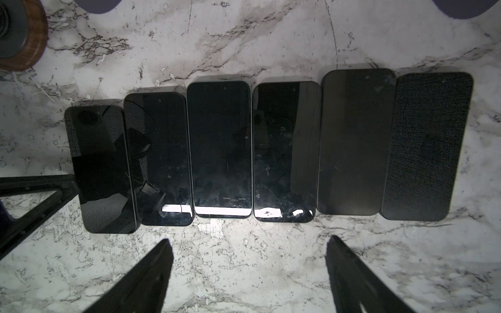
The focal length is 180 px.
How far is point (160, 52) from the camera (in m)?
0.194
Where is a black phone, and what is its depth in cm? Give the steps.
Location: (155, 112)
Edge pixels: (154, 93), (163, 225)
Apparent span = √((163 − 154)² + (225 − 93)²) = 132 px
Physical span ≈ 14.6 cm
Distance from the camera = focal length × physical span ÷ apparent span = 180 × 14.6 ÷ 132 = 19.9 cm
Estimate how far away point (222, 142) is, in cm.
19.3
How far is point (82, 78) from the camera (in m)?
0.204
